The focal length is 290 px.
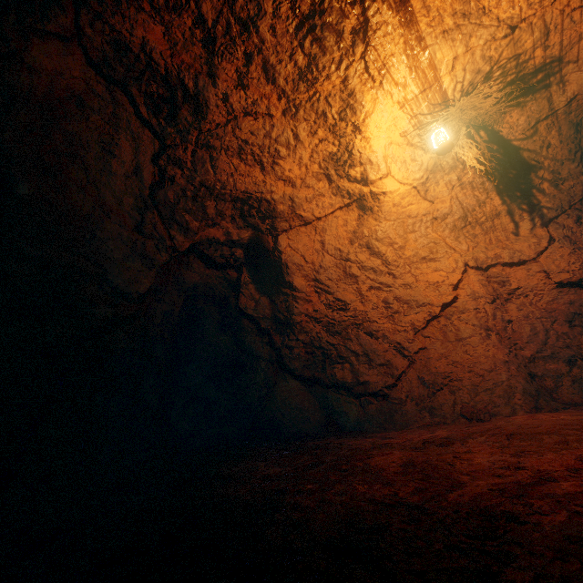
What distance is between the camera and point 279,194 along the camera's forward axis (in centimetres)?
521

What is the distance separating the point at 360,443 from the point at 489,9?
5996mm

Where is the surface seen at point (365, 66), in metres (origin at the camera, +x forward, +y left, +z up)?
(3.93, -1.00, 3.03)

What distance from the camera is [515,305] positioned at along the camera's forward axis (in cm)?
515

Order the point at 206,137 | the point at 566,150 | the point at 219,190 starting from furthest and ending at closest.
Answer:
the point at 566,150 > the point at 219,190 > the point at 206,137

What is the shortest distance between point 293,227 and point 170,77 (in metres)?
2.99

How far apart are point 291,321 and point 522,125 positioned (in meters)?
5.56

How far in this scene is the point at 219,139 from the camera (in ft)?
13.7

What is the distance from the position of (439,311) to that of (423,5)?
14.5ft

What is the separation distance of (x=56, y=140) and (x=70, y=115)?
32 centimetres

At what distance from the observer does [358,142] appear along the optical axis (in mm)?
4777

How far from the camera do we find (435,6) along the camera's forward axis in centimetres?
372

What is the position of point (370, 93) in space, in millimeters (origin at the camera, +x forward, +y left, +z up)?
(4207, -1137, 2859)

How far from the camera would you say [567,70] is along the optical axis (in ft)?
15.3

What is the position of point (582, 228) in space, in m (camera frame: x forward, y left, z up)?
(5.21, -5.21, 1.13)

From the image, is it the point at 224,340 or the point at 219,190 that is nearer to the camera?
the point at 219,190

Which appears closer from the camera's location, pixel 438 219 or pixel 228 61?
pixel 228 61

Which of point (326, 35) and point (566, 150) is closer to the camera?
point (326, 35)

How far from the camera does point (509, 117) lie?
524cm

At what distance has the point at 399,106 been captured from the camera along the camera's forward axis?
4703 mm

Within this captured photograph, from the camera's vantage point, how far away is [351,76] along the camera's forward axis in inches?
157

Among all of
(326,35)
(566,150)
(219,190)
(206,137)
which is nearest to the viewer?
(326,35)

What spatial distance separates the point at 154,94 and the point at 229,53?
106 cm
